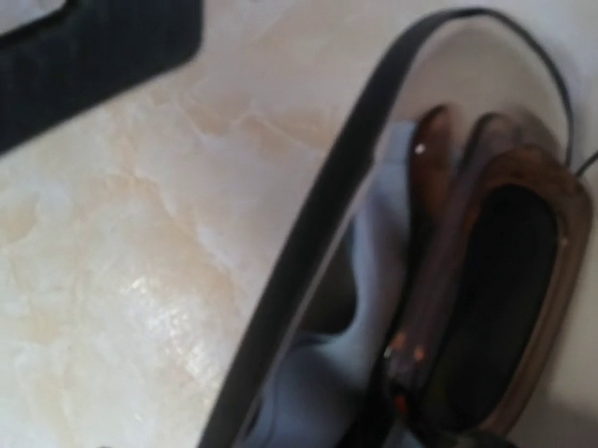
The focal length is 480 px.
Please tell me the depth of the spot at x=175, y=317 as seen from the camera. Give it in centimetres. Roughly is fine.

~13 cm

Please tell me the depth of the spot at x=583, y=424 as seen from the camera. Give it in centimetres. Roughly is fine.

~11 cm

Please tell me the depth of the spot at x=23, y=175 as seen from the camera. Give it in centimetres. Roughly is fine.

~15 cm

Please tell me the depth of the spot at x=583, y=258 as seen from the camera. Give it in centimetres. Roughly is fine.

~11 cm

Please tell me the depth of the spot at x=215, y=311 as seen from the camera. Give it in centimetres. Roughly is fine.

~13 cm

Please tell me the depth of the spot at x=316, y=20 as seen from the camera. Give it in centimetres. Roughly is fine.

~13 cm

